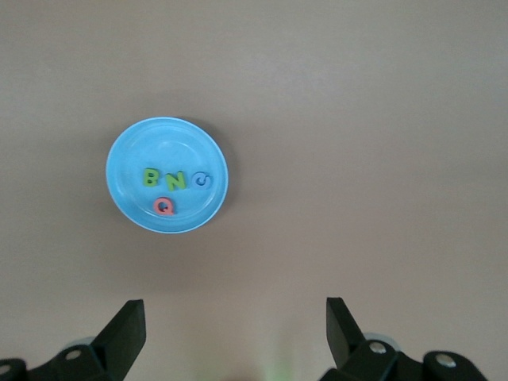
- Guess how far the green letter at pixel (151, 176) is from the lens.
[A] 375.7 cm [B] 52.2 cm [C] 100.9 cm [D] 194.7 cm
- B
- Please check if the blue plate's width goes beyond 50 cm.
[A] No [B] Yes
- A
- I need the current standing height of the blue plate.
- 2.2 cm
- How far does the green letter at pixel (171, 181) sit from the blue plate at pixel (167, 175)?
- 1.3 cm
